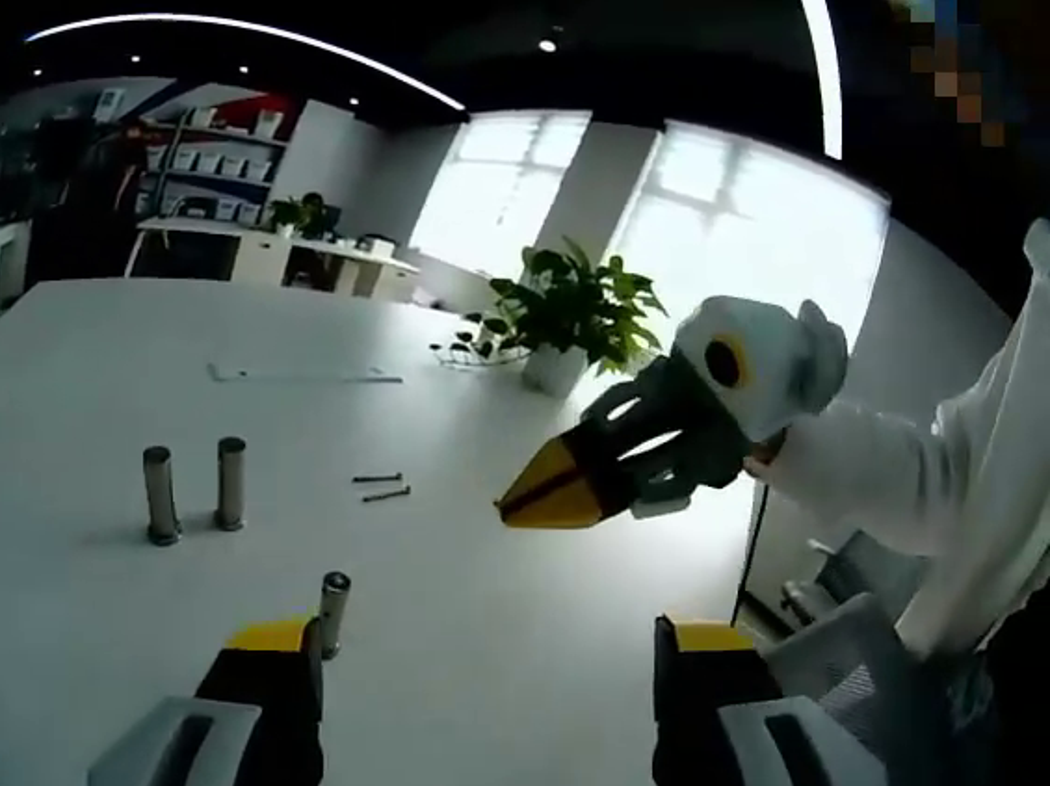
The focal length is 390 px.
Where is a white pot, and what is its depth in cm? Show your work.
Pixel: (552, 372)
Opposite edges: (525, 369), (582, 373)
Size in pixels = √((582 - 525)² + (373 - 369)²) = 57 px
Actual size ≈ 13.4 cm
Depth = focal length · actual size / size in pixels = 390 · 13.4 / 57 = 91.7 cm
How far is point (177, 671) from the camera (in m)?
0.135
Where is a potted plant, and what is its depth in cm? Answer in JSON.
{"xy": [573, 316], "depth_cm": 80.2}
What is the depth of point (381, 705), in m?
0.179
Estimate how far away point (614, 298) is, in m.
0.820
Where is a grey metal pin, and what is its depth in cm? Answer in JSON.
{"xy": [164, 530], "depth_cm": 19.2}
